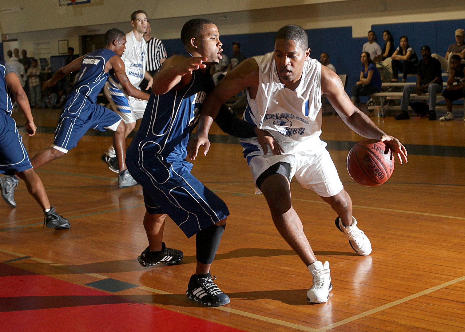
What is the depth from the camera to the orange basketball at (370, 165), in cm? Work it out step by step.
Edges: (346, 162), (394, 162)
Actual size parallel to the image plane: about 26.8 cm
Apparent size = 394 - 346 = 48 px
Focal length: about 560 px
Distance from the camera = focal length * actual size / apparent size = 560 * 26.8 / 48 = 312.7 cm
